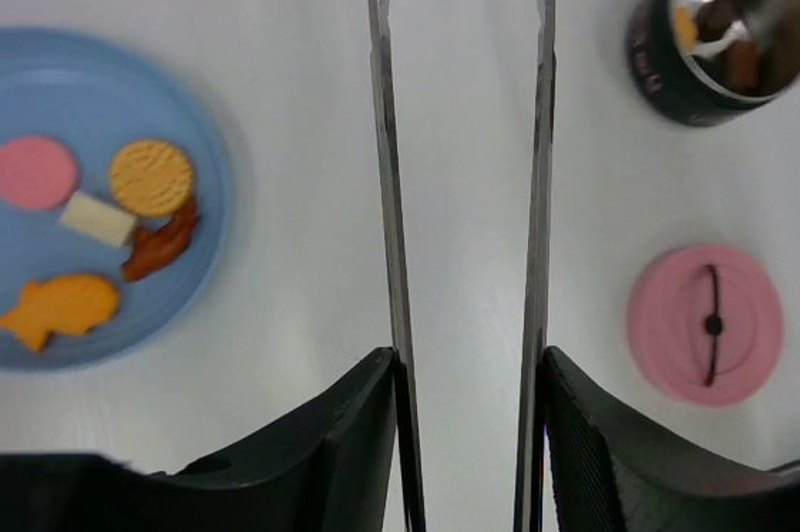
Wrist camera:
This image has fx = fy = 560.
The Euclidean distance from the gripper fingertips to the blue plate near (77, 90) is 33.4 cm.
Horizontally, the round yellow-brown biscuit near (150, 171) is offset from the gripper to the left.
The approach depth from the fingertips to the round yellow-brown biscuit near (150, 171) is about 18.9 cm.
